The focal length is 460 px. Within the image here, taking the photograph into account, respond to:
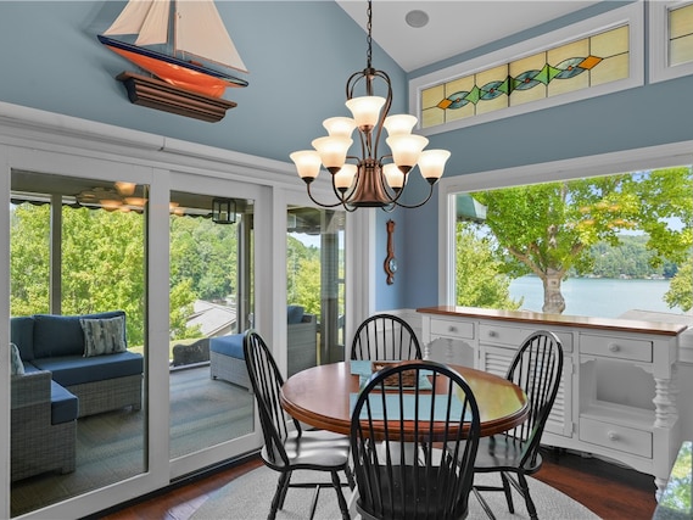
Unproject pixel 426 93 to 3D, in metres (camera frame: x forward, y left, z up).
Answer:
(4.32, -0.75, 1.57)

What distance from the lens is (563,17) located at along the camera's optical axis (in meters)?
3.46

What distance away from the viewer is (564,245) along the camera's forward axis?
11.8 feet

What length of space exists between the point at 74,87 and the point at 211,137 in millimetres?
804

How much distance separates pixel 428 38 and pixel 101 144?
110 inches

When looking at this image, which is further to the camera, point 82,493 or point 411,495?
point 82,493

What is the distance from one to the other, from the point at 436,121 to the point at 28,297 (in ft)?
11.3

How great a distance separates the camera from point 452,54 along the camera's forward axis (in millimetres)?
4060

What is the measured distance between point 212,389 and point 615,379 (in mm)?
2780

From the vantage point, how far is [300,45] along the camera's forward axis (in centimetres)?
351

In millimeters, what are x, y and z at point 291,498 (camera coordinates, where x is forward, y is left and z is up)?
(2647, 318, -1382)

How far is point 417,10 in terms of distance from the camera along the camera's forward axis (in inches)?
143

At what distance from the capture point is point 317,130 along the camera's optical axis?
364 cm

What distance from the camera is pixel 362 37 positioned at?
4.01 metres

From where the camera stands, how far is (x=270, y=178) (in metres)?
3.31

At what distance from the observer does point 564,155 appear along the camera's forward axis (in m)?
3.45

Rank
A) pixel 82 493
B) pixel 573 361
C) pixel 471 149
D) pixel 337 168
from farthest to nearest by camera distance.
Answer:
1. pixel 471 149
2. pixel 573 361
3. pixel 82 493
4. pixel 337 168

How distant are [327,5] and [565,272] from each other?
9.35ft

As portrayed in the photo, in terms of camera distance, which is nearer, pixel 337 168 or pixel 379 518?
pixel 379 518

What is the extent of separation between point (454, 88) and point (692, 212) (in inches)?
81.6

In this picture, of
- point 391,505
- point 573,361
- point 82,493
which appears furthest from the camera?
point 573,361

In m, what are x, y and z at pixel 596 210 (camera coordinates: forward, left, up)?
(3.47, -1.86, 0.37)
